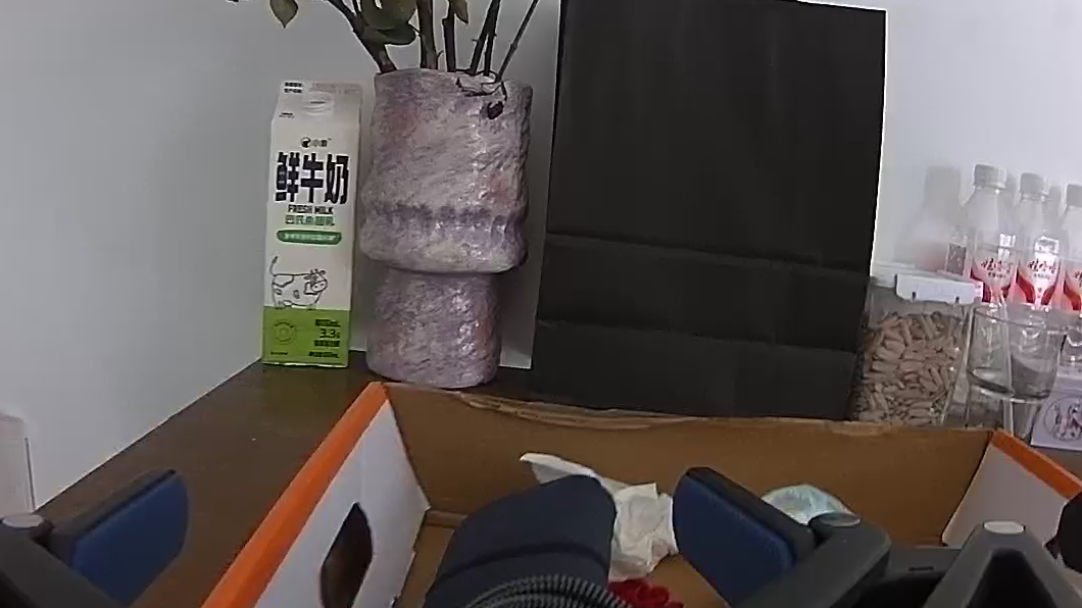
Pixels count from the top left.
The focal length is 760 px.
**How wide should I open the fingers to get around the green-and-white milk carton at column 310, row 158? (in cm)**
Probably around 7 cm.

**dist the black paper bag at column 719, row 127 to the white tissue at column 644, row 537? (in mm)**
approx 336 mm

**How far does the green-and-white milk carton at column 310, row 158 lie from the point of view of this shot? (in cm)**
The camera is 60 cm from the green-and-white milk carton at column 310, row 158.

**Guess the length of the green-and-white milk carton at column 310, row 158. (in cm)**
It's about 24 cm long.

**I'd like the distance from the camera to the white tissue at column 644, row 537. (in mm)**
That's 316 mm.

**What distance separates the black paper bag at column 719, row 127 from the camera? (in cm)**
Its depth is about 53 cm.

